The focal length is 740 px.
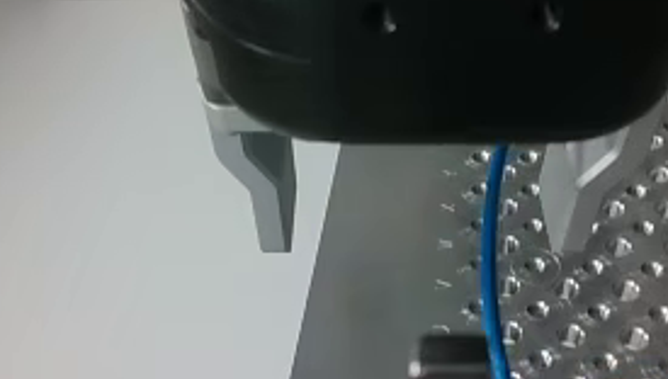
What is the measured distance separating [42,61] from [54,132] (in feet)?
0.919

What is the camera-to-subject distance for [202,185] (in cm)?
127.1

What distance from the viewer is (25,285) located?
1139 mm

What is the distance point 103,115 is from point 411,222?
4.241 feet

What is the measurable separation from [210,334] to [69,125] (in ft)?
2.113

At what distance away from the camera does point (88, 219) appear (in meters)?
1.239

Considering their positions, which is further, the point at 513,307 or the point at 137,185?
the point at 137,185

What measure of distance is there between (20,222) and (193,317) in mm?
402

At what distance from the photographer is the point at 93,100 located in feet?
4.987

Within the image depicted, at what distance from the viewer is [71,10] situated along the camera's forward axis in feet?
5.923

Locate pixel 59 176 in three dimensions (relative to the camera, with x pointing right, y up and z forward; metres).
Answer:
(-0.486, 0.023, 1.337)

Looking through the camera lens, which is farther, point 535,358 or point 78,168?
point 78,168

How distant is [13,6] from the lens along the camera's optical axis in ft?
6.082

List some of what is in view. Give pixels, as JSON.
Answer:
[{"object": "post", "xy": [445, 377]}]

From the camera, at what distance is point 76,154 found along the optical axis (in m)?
1.385

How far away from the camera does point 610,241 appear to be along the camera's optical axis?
0.269 meters

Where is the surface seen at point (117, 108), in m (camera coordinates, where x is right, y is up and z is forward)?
(-0.428, 0.161, 1.491)

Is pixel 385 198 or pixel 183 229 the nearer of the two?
pixel 385 198
